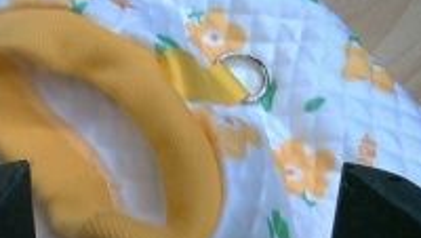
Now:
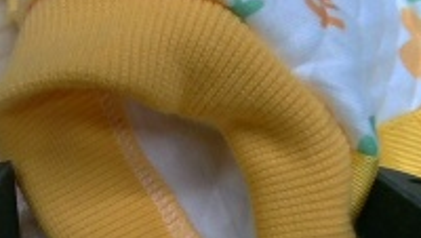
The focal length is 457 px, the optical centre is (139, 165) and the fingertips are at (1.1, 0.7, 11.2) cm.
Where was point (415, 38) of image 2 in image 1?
[197, 36]
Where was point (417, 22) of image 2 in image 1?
[196, 28]
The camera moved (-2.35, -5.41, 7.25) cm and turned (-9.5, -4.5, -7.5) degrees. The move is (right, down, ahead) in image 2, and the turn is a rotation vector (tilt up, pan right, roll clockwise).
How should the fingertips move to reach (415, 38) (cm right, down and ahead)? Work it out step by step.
Match in image 1: (197, 36)
Lens distortion: small
Corrected for the turn = (197, 36) rotated by (9.5, 4.5, 7.5) degrees = (262, -41)
Disparity in x = 262 - 415 = -153 px
Pixels from centre = 262 - 139 = 123 px
Depth = (focal length * move right - pixels from centre * move ahead) / disparity = (457 * (-2.35) - 123 * 7.25) / (-153) = (-1073.95 - 891.75) / (-153) = -1965.7 / (-153) = 12.8 cm
Right of the camera = (x - centre x) * depth / focal length = (415 - 139) * 12.8 / 457 = 7.7 cm
Down from the camera = (y - centre y) * depth / focal length = (38 - 165) * 12.8 / 457 = -3.6 cm
From the fingertips = (right, down, depth) - fingertips = (7.7, -3.6, 12.8) - (1.1, 0.7, 11.2) = (6.6, -4.3, 1.6) cm
Between the fingers? no
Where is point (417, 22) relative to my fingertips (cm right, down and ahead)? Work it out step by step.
Match in image 1: (196, 28)
Lens distortion: small
Corrected for the turn = (196, 28) rotated by (9.5, 4.5, 7.5) degrees = (262, -50)
Disparity in x = 262 - 417 = -155 px
Pixels from centre = 262 - 139 = 123 px
Depth = (focal length * move right - pixels from centre * move ahead) / disparity = (457 * (-2.35) - 123 * 7.25) / (-155) = (-1073.95 - 891.75) / (-155) = -1965.7 / (-155) = 12.7 cm
Right of the camera = (x - centre x) * depth / focal length = (417 - 139) * 12.7 / 457 = 7.7 cm
Down from the camera = (y - centre y) * depth / focal length = (22 - 165) * 12.7 / 457 = -4.0 cm
From the fingertips = (right, down, depth) - fingertips = (7.7, -4.0, 12.7) - (1.1, 0.7, 11.2) = (6.6, -4.7, 1.5) cm
Between the fingers? no
